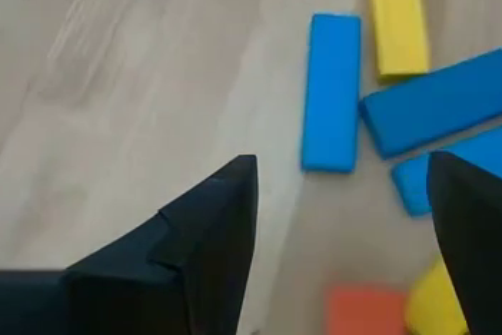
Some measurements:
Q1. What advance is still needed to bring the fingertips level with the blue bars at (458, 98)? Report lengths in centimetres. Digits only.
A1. 11.0

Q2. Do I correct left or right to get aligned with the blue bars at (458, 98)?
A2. right

